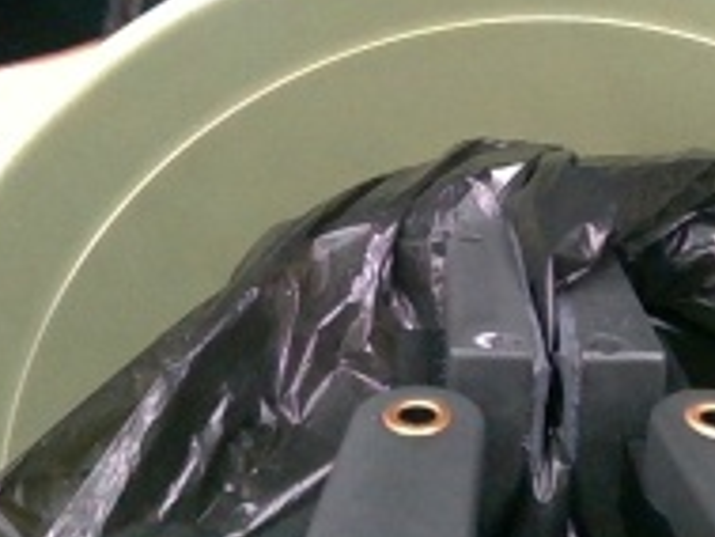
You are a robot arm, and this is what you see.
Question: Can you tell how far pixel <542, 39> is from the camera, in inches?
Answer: 8.2 inches

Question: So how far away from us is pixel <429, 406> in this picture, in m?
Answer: 0.072 meters

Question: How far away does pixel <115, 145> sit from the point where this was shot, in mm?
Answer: 196 millimeters

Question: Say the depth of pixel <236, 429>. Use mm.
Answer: 95 millimeters

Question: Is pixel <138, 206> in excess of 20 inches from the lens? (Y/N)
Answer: N

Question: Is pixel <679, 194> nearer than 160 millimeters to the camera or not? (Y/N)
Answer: Y

